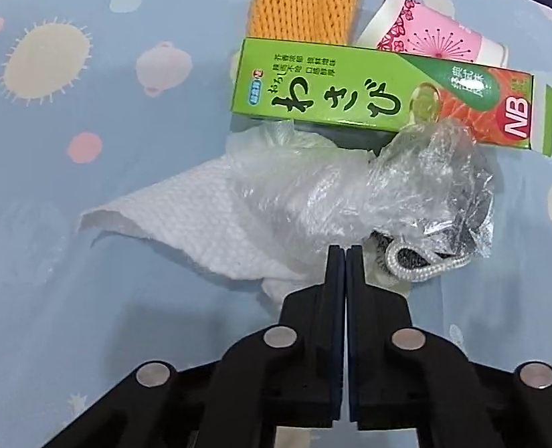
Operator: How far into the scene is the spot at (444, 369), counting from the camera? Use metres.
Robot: 0.070 m.
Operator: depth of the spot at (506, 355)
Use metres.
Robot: 0.188 m.
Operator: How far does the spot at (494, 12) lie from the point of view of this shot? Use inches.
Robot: 11.4 in.
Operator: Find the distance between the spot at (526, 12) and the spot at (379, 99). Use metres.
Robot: 0.275 m.
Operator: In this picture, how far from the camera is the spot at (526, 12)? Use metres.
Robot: 0.308 m.
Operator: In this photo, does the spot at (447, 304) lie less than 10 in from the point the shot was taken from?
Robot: Yep.
